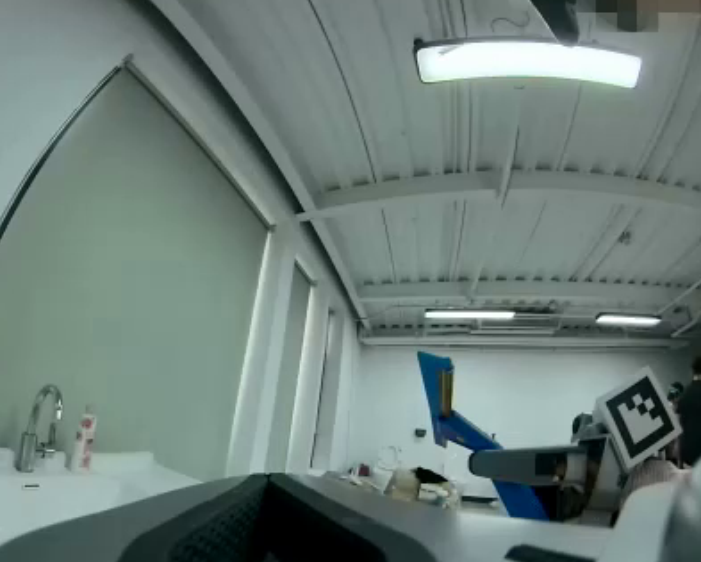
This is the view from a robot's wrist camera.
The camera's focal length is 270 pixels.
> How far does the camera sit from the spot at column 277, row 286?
That's 187 cm.
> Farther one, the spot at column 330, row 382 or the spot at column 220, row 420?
The spot at column 330, row 382 sits farther back.
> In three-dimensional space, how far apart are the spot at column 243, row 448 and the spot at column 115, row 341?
About 104 cm.
